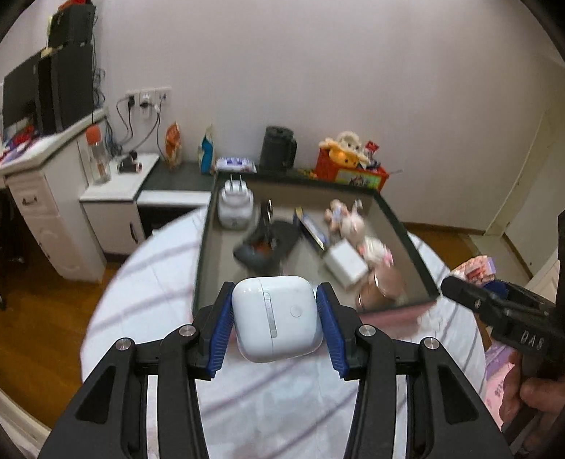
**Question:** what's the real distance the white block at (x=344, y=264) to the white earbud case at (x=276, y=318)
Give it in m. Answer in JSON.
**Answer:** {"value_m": 0.185}

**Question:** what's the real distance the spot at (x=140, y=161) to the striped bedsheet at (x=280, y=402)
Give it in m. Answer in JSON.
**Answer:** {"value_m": 1.133}

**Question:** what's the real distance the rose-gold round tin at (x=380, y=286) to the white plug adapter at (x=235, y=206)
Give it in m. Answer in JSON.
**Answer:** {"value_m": 0.209}

